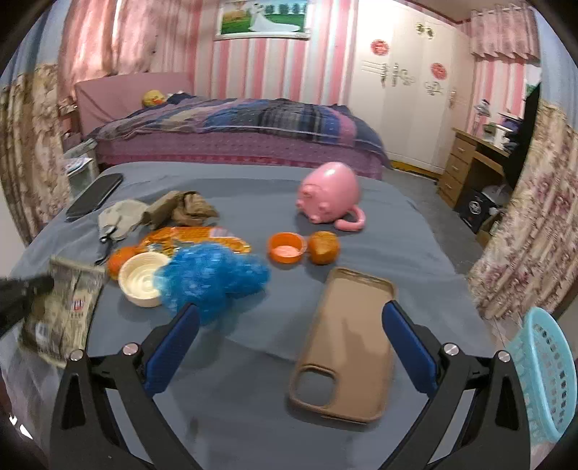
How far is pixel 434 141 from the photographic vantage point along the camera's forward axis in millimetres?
2100

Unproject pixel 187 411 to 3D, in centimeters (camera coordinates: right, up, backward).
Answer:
(-7.2, -12.4, -10.9)

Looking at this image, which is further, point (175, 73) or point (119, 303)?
point (175, 73)

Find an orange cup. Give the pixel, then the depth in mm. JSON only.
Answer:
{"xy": [287, 247], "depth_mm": 259}

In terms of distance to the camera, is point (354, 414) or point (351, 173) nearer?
point (354, 414)

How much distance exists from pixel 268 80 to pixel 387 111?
1.613 metres

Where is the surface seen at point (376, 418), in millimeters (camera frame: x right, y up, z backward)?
(64, -135, -114)

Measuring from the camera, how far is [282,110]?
118.0cm

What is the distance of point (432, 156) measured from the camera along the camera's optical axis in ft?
7.280

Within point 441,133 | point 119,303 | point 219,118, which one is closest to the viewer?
point 119,303

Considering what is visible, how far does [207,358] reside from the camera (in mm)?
147

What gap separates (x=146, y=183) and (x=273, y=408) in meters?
0.419

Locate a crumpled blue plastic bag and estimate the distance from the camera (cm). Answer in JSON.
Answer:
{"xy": [213, 280], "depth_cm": 15.4}

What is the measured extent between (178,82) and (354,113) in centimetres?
235.4

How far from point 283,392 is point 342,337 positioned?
69 mm

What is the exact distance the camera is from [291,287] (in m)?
0.215

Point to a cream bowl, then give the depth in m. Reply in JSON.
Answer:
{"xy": [143, 280], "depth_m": 0.181}

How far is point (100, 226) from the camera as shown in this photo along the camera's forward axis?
23.8 centimetres

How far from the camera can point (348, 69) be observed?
223.6 centimetres

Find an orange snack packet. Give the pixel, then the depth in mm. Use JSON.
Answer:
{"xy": [195, 236], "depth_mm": 240}

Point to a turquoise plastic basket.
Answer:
(546,376)

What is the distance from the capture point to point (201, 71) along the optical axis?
2.392 metres

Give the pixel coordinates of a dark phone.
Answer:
[96,196]
